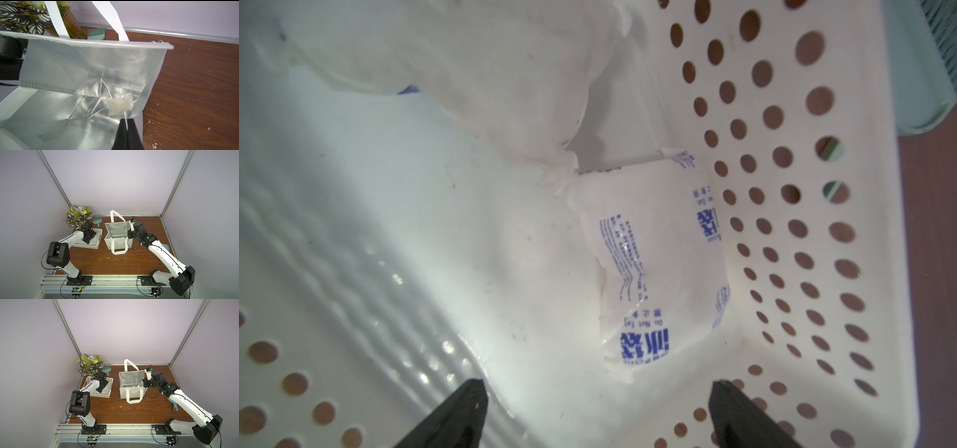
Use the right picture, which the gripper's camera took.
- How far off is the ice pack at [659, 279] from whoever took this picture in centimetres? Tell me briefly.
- It's about 11.6 centimeters away.
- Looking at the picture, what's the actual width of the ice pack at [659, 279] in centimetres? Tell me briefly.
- Looks like 5.8 centimeters.
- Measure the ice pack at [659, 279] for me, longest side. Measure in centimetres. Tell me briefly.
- About 8.5 centimeters, I think.
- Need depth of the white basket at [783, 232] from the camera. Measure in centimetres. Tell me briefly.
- It's about 11.2 centimeters away.
